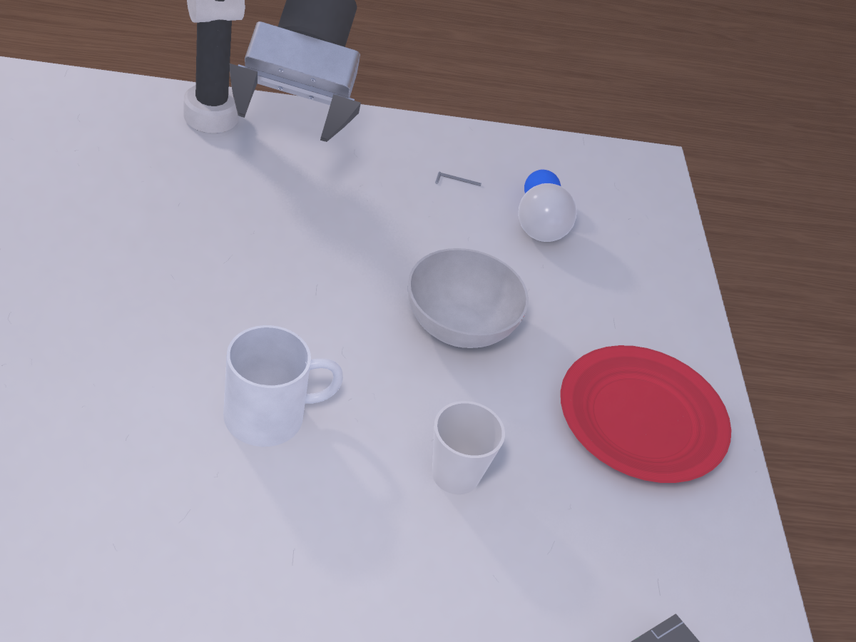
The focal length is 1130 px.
Is distance camera to the hex key located at x=456, y=178 smaller than 210 cm? Yes.
Depth estimate for the spot at pixel x=486, y=327, please. (in centimetres) 129 cm.
If I'm looking through this camera, how far away is the bowl located at x=466, y=297? (in centimetres) 132 cm.
